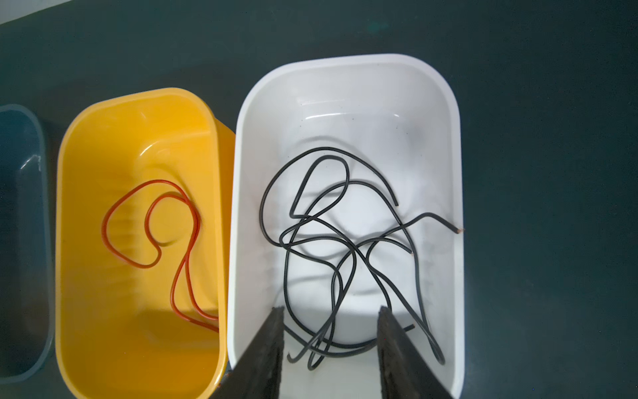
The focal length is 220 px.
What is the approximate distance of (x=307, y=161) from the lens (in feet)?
0.76

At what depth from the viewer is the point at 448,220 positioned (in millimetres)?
159

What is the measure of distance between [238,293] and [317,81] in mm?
177

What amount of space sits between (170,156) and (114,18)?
0.685ft

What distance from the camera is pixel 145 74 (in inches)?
11.22

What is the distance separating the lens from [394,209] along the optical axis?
8.50 inches

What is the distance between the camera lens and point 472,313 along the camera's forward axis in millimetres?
200

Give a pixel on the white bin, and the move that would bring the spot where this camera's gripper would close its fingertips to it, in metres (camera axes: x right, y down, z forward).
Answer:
(345,60), offset (0.016, -0.150, 0.082)

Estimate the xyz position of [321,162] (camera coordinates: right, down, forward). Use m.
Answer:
(-0.003, -0.031, 0.231)

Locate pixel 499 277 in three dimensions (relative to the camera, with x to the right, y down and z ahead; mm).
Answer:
(155, 69, 198)

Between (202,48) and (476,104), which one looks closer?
(476,104)

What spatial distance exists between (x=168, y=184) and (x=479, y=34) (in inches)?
13.97

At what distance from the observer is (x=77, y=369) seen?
0.20 meters

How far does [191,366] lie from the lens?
0.21m

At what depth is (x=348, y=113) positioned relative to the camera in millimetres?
227

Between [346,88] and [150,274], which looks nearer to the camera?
[346,88]

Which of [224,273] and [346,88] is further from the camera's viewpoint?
[346,88]

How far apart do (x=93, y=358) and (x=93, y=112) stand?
0.21 metres
